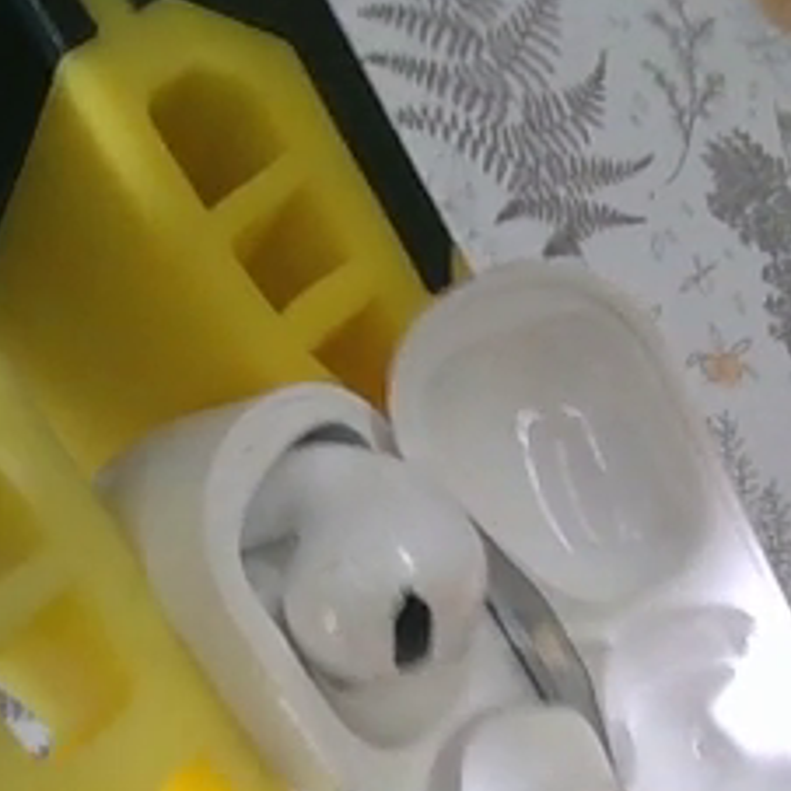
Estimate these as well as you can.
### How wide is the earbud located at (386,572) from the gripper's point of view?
14 millimeters

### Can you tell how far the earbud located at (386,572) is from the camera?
97 millimeters

